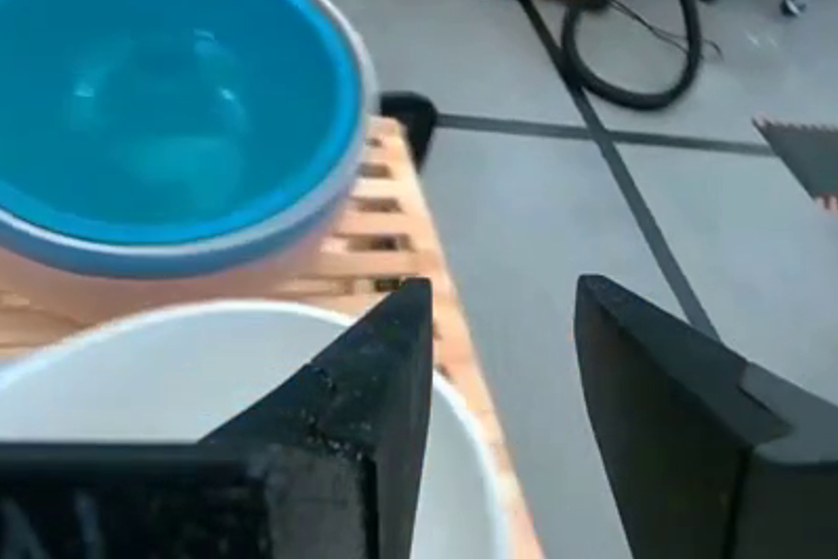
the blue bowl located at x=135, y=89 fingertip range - 9.5 inches
